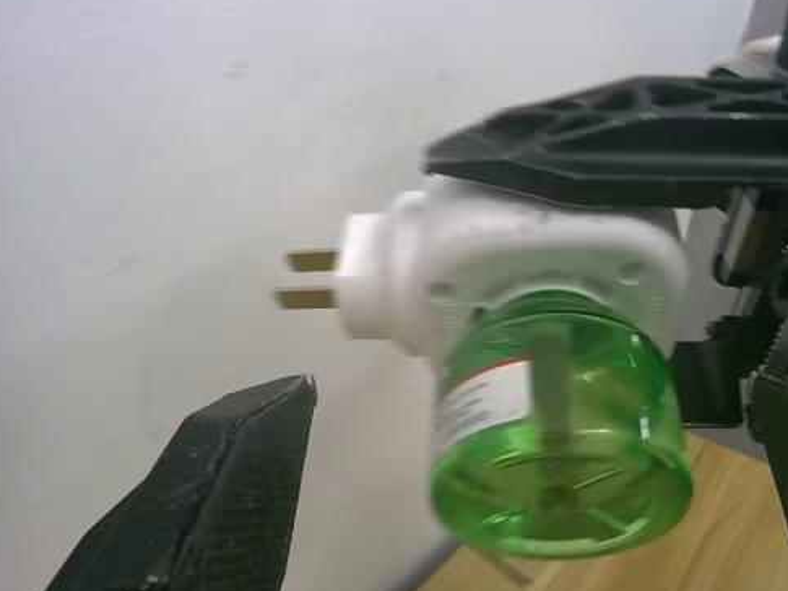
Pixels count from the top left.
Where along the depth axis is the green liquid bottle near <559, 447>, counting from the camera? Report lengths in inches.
Estimated at 3.4 inches.
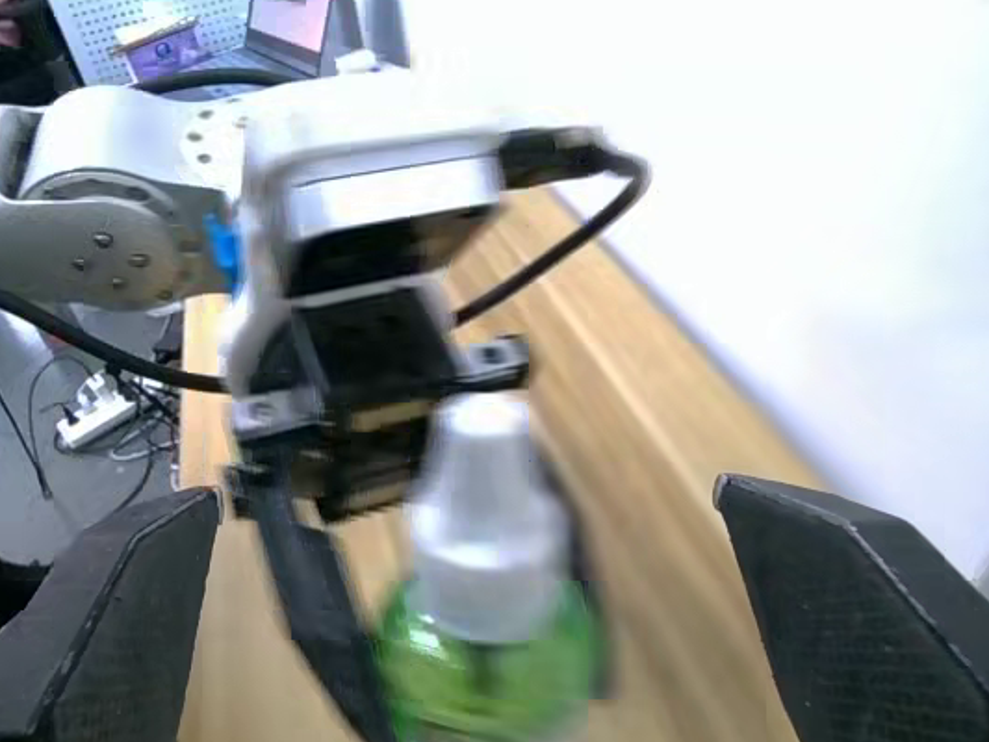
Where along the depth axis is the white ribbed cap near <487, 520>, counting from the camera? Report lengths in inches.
Estimated at 4.7 inches.
